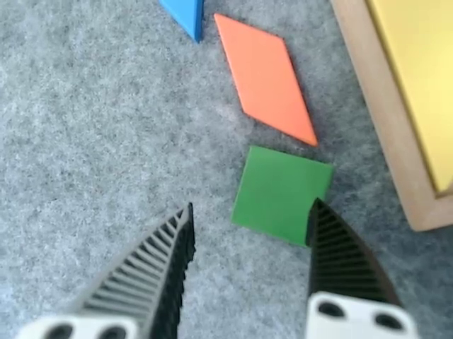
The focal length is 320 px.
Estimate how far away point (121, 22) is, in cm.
16.8
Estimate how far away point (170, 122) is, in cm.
15.9
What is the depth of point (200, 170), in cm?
15.4
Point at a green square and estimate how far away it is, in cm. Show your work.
Location: (280, 186)
Endpoints: (270, 234), (292, 155)
Apparent size = √((292 − 270)² + (234 − 155)²) = 82 px
Actual size ≈ 3.5 cm
Distance from the camera = focal length × actual size ÷ apparent size = 320 × 3.5 ÷ 82 = 13.7 cm
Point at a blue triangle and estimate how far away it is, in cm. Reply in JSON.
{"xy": [186, 12], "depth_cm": 14.9}
